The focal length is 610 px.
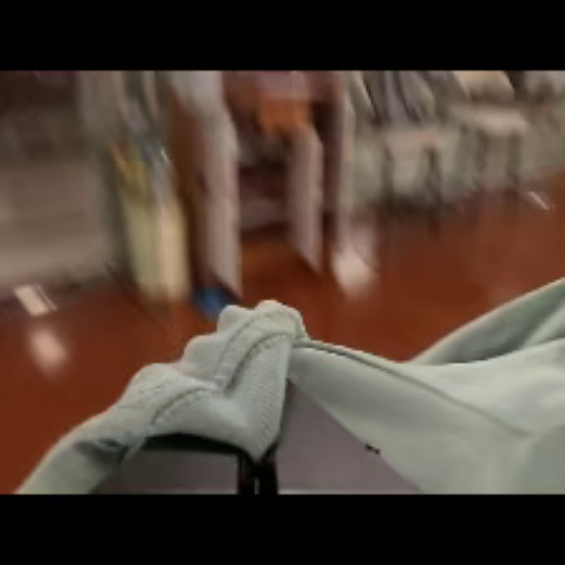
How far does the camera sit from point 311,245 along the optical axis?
280.3 cm

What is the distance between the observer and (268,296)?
8.502ft

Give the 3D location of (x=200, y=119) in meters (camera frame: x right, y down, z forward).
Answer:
(-0.222, -0.615, 2.159)

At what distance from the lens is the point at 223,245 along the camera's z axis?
7.788ft

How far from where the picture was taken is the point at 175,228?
2369mm

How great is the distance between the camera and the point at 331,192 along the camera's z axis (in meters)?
2.882

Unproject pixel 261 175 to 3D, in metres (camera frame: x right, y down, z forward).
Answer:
(-0.008, -0.518, 2.683)

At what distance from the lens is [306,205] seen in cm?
273.9

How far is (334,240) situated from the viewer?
297.6 centimetres

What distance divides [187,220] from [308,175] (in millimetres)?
621

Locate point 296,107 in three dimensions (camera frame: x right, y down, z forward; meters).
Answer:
(0.142, -0.788, 2.577)

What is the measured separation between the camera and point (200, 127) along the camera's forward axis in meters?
2.172

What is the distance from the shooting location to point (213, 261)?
242.0cm
